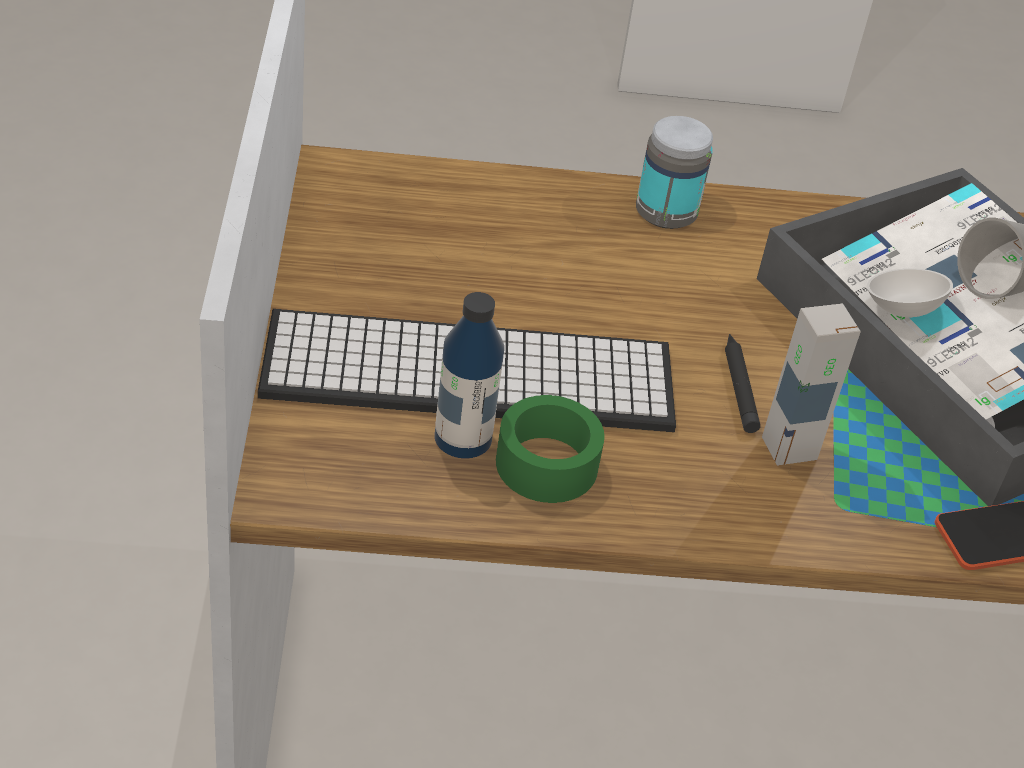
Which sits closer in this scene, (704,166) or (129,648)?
(704,166)

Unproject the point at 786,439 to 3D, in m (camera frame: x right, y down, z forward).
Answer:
(0.280, 0.057, 1.641)

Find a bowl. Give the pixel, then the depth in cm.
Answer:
(909,291), 181.0 cm

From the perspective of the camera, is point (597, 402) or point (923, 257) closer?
point (597, 402)

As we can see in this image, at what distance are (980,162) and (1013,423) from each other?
2064 millimetres

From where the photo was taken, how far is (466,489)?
62.91 inches

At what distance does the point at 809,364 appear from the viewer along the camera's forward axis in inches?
61.79

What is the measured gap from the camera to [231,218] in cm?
144.5

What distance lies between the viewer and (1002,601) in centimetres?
159.9

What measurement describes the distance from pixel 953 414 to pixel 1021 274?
19.6 centimetres

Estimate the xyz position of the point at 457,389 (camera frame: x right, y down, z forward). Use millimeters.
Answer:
(-53, 5, 1566)

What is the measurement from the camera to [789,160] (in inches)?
139.72

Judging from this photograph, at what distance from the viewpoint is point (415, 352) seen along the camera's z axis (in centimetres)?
171.0

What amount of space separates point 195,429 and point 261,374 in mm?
1142

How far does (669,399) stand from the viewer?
5.587ft

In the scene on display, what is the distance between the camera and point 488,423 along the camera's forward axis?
63.30 inches

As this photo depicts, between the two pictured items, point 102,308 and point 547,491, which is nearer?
point 547,491

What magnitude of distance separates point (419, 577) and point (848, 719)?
704mm
